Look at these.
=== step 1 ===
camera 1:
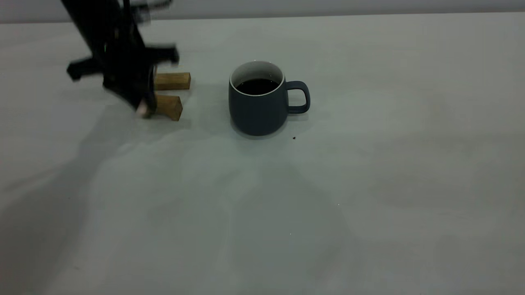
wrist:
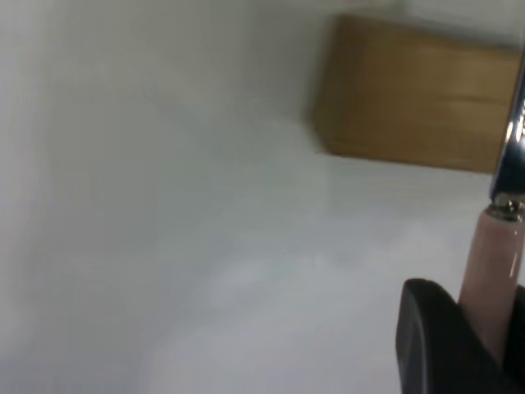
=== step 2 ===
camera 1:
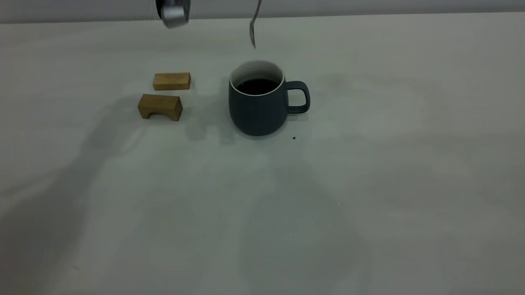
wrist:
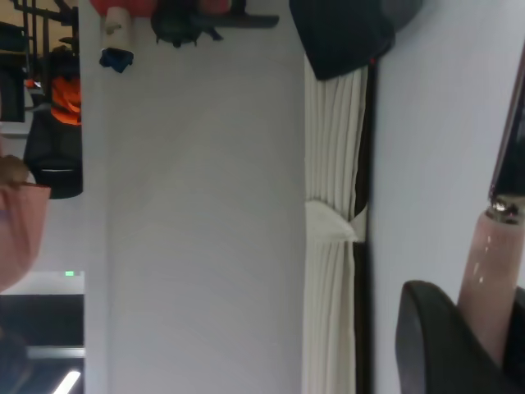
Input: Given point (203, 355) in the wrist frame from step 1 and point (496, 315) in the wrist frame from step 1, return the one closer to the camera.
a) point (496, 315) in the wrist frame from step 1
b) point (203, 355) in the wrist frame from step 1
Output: a
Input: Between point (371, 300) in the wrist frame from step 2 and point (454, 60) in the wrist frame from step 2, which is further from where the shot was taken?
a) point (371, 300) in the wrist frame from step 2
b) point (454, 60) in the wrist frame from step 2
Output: a
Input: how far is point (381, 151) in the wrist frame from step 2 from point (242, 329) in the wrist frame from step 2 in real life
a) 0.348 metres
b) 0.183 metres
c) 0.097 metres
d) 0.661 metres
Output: d
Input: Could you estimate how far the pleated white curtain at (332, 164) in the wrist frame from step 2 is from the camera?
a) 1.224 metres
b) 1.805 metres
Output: a
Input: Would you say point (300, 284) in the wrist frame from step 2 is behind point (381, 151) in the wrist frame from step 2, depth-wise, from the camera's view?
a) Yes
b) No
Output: a
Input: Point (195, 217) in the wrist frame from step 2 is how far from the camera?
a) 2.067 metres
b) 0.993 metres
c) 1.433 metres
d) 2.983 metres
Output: c
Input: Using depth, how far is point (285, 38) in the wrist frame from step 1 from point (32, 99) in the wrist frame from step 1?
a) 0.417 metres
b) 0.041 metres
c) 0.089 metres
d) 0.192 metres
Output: c
